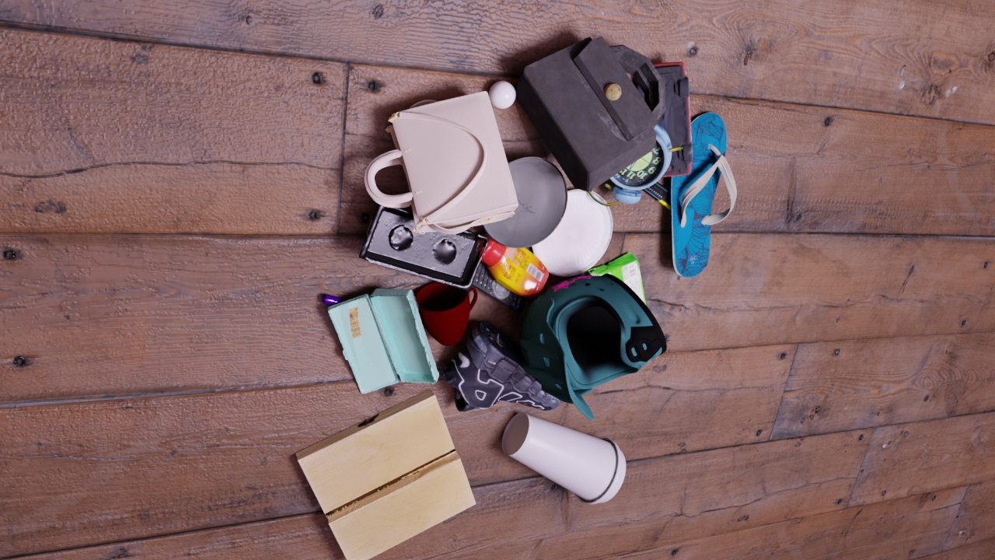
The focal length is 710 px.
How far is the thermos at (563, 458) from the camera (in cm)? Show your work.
Edge pixels: (510, 419), (621, 486)
True span across the view ≈ 24.3 cm
Span in the image = √((621 - 510)² + (486 - 419)²) = 130 px
Depth = focal length · true span / span in the image = 710 · 24.3 / 130 = 132.7 cm
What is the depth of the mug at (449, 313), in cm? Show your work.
Edge pixels: (445, 284), (445, 346)
True span across the view ≈ 10.1 cm
Span in the image = 346 - 284 = 62 px
Depth = focal length · true span / span in the image = 710 · 10.1 / 62 = 115.7 cm
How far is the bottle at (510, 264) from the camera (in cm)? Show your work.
Edge pixels: (481, 254), (547, 281)
True span across the view ≈ 11.7 cm
Span in the image = √((547 - 481)² + (281 - 254)²) = 71 px
Depth = focal length · true span / span in the image = 710 · 11.7 / 71 = 117.0 cm
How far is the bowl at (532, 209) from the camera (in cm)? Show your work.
Edge pixels: (546, 159), (511, 247)
True span across the view ≈ 15.0 cm
Span in the image = √((546 - 511)² + (247 - 159)²) = 95 px
Depth = focal length · true span / span in the image = 710 · 15.0 / 95 = 112.1 cm
